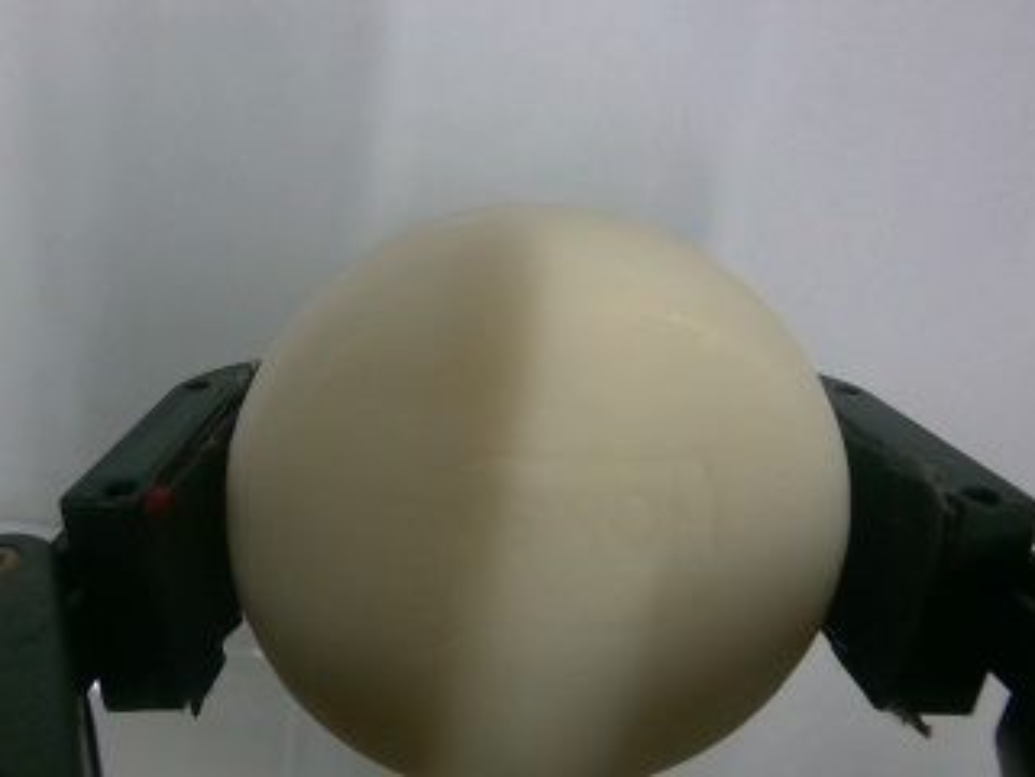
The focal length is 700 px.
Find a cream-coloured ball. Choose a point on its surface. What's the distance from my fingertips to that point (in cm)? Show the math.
Where the fingertips would meet: pixel (506, 435), depth ≈ 11.4 cm
Cream-coloured ball: pixel (538, 471), depth ≈ 6.9 cm
Ahead = object depth - fingertip depth = 6.9 - 11.4 = -4.5 cm
Right of the fingertips ≈ -0.1 cm
Down from the fingertips ≈ 0.1 cm
Straight-line distance = √(ahead² + right² + down²) = √((-4.5)² + (-0.1)² + 0.1²) = 4.5 cm
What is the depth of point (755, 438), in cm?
7.2
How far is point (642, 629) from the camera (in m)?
0.072
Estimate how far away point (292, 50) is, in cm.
12.2
